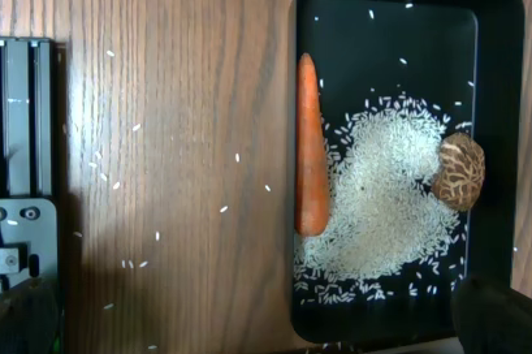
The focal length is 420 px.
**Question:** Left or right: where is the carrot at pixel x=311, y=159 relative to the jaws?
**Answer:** From what I can see, right.

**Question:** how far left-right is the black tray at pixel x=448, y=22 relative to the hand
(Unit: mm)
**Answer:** 161 mm right or so.

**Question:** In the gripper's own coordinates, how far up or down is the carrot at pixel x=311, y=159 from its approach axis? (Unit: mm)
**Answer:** You'd move 71 mm down.

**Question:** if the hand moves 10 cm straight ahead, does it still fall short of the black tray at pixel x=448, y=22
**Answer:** Yes.

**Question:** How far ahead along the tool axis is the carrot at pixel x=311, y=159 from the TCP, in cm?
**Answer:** 20.5 cm along the approach axis.

